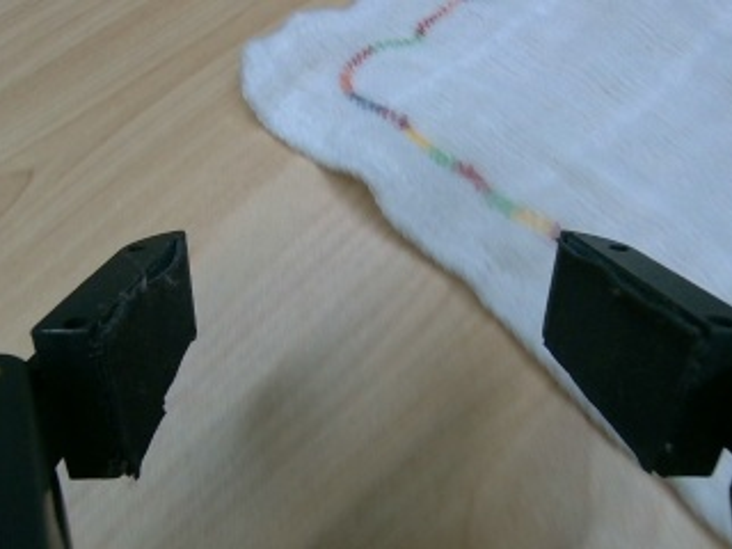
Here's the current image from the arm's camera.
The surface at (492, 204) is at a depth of 0.15 m.
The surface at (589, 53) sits 0.17 m from the camera.
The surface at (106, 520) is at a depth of 0.11 m.
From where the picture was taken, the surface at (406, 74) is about 0.17 m away.
